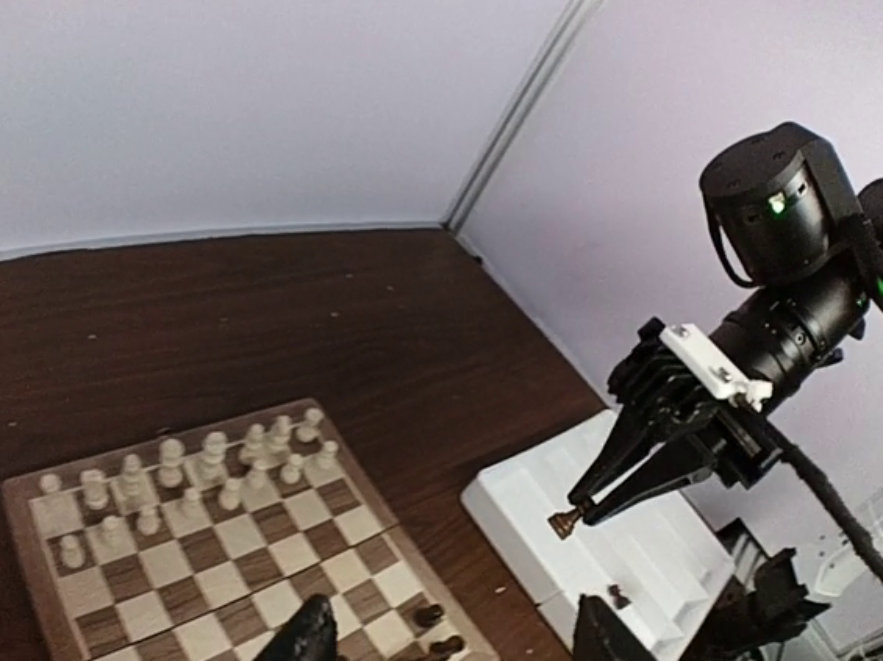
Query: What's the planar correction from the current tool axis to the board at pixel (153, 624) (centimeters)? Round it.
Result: Translate 20 centimeters to the left and 19 centimeters down.
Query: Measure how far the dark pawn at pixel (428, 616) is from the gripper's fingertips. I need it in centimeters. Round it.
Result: Distance is 30 centimeters.
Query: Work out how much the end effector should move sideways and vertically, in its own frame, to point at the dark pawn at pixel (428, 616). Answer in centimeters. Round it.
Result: The alignment correction needed for the dark pawn at pixel (428, 616) in the tool frame is 2 centimeters to the left and 24 centimeters down.
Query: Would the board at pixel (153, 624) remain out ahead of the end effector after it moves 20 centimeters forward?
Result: nope
